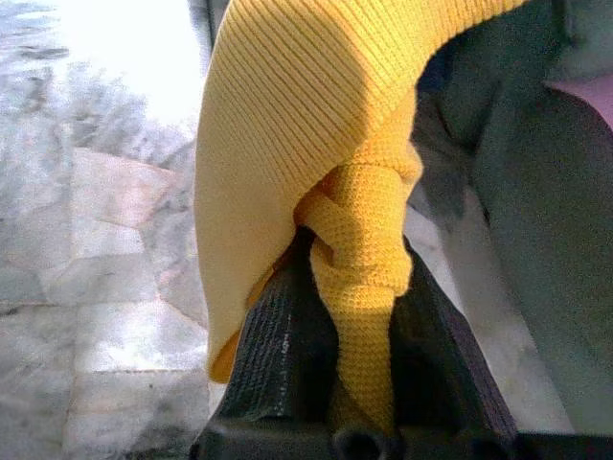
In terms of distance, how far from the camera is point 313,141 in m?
0.065

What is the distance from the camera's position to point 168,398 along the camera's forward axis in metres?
0.745

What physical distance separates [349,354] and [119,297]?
91.1 centimetres

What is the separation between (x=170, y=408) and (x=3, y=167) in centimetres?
83.3

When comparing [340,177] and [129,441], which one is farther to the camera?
[129,441]

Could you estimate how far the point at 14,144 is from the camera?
3.658ft

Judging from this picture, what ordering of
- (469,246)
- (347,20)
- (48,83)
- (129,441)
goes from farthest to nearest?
1. (48,83)
2. (469,246)
3. (129,441)
4. (347,20)

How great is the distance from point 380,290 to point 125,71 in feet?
4.958

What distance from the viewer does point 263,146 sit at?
0.072m

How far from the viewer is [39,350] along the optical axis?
79.4 cm

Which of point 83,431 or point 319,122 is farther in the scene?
point 83,431

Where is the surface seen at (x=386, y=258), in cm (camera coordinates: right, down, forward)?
(1.2, 0.5, 6.1)

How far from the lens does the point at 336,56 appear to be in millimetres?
61

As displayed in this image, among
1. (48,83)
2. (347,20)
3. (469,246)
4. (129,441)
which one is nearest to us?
(347,20)

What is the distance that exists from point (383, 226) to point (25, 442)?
919 millimetres

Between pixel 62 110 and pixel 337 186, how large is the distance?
1.416 metres

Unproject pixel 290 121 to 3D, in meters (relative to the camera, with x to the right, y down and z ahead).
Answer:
(-0.003, -0.018, 0.067)

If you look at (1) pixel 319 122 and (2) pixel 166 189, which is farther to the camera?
(2) pixel 166 189

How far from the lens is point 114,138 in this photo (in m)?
1.136

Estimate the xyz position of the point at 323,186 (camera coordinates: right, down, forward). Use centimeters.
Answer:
(0.3, -0.6, 6.7)

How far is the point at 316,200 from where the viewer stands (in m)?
0.067

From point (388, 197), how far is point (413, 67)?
0.021m

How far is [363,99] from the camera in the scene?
6.0 cm
